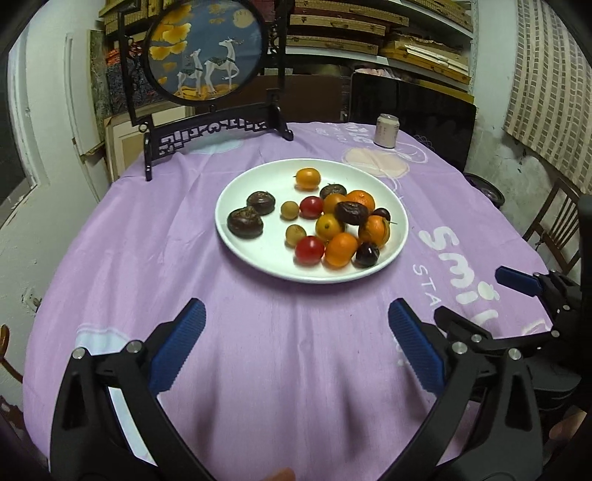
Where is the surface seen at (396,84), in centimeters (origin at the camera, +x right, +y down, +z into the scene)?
(57.4, -85.8, 99.6)

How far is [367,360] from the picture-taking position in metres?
0.178

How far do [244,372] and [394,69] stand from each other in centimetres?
162.0

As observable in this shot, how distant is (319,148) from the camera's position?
1.740 feet

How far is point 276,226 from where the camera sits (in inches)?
11.82

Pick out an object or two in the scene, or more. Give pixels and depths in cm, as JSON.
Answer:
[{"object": "pale can", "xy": [386, 130], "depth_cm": 54.0}, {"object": "white plate", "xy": [244, 181], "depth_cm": 34.0}, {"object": "round deer painting", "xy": [207, 55], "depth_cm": 37.1}]

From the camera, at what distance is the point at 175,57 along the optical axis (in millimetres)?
332

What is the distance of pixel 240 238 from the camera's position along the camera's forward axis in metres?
0.273

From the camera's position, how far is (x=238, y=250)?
0.749 ft

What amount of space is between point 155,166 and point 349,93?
1087 mm

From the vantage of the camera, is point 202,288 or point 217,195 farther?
point 217,195

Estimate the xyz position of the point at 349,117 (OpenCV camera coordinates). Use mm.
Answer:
(300, -665, 1147)

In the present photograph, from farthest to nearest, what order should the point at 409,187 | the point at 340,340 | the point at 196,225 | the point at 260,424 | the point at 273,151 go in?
the point at 273,151 → the point at 409,187 → the point at 196,225 → the point at 340,340 → the point at 260,424

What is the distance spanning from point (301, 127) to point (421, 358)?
2.295 feet

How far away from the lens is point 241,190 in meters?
0.332

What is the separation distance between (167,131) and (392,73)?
4.436ft

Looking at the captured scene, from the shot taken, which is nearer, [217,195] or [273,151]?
[217,195]

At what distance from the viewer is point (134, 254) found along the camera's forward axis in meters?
0.257
